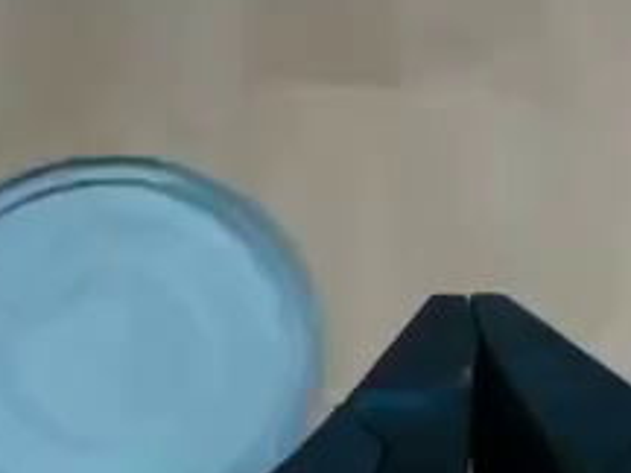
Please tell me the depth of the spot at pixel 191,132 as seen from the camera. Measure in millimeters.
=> about 242 millimeters
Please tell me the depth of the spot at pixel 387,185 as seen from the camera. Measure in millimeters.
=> about 243 millimeters
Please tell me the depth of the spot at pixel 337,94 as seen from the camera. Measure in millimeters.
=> about 253 millimeters
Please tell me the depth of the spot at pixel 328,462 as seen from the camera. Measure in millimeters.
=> about 67 millimeters
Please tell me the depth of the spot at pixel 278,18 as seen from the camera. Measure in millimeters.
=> about 262 millimeters
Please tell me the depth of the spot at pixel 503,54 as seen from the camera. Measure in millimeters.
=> about 267 millimeters
